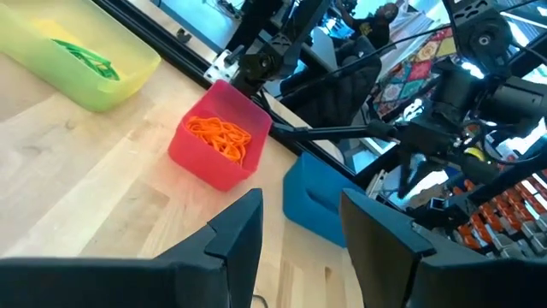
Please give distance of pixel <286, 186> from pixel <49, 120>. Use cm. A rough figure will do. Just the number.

37

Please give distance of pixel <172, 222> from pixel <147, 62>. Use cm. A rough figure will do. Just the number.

26

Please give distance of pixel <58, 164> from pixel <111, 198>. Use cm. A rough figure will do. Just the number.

6

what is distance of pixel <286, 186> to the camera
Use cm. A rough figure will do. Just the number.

53

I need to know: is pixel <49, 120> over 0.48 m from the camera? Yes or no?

no

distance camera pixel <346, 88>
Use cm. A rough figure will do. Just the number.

136

